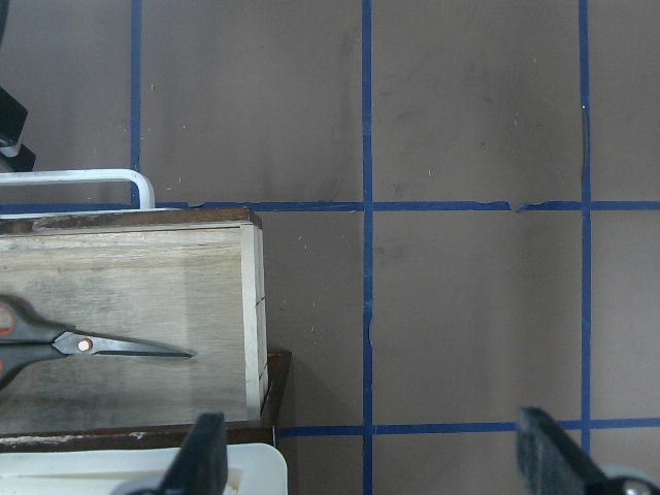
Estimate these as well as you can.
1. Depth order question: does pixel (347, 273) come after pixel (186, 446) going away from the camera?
yes
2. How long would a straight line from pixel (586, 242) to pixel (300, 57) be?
36.4 centimetres
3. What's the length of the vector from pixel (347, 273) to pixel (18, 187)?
35.1 centimetres
